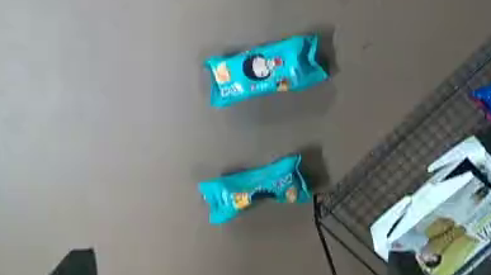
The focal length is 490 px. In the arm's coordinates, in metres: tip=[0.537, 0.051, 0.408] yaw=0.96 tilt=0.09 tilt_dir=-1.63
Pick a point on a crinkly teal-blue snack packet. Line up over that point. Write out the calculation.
Crinkly teal-blue snack packet: pixel (284, 65)
Where the gripper would land: (294, 78)
Offset right in the image ≈ -0.010 m
Offset up in the image ≈ 0.014 m
Image right, in the arm's axes = (cos(yaw), sin(yaw)) = (cos(0.96), sin(0.96)) = (0.574, 0.819)
Image up, in the arm's axes = (-sin(yaw), cos(yaw)) = (-0.819, 0.574)
Move = offset right · image right + offset up · image up = -0.010 · (0.574, 0.819) + 0.014 · (-0.819, 0.574) = (-0.017, 0.000) m
Goal = tip + move = (0.537, 0.051) + (-0.017, 0.000) = (0.520, 0.051) m
Length of the move = √((-0.017)² + 0.000²) = 0.017 m
Lined up to begin with (within 0.02 m)? 0.017 < 0.02, so yes
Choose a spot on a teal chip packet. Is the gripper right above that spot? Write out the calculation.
Teal chip packet: pixel (230, 194)
Where the gripper would land: (294, 78)
Offset right in the image ≈ -0.068 m
Offset up in the image ≈ -0.126 m
Image right, in the arm's axes = (cos(yaw), sin(yaw)) = (cos(0.96), sin(0.96)) = (0.574, 0.819)
Image up, in the arm's axes = (-sin(yaw), cos(yaw)) = (-0.819, 0.574)
Move = offset right · image right + offset up · image up = -0.068 · (0.574, 0.819) + (-0.126) · (-0.819, 0.574) = (0.064, -0.128) m
Goal = tip + move = (0.537, 0.051) + (0.064, -0.128) = (0.601, -0.077) m
Length of the move = √(0.064² + (-0.128)²) = 0.143 m
Lined up (within 0.02 m)? 0.143 ≥ 0.02, so no
